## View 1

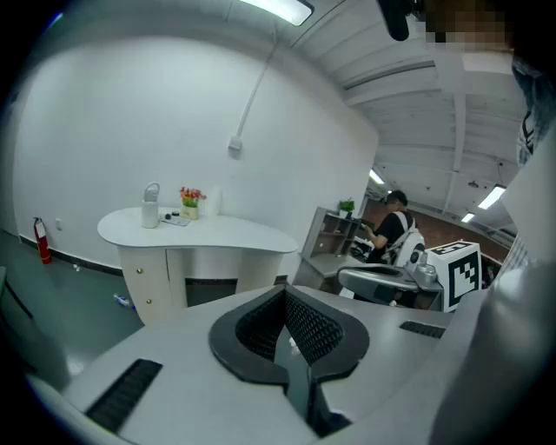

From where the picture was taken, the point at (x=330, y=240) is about 163 centimeters away.
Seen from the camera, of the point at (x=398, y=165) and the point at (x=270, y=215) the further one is the point at (x=398, y=165).
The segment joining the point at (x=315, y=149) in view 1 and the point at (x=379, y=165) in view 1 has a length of 267 centimeters.
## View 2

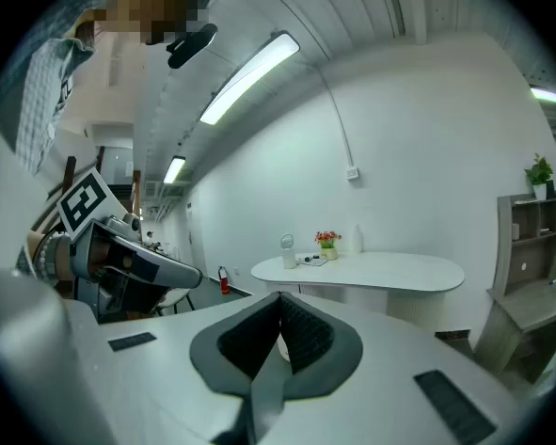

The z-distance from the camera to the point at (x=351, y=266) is 72 centimeters.
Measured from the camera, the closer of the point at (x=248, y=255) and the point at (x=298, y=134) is the point at (x=298, y=134).
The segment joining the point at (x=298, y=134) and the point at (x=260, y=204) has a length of 82 centimeters.
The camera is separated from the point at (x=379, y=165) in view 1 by 271 centimeters.
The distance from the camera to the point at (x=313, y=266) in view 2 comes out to 82 centimeters.
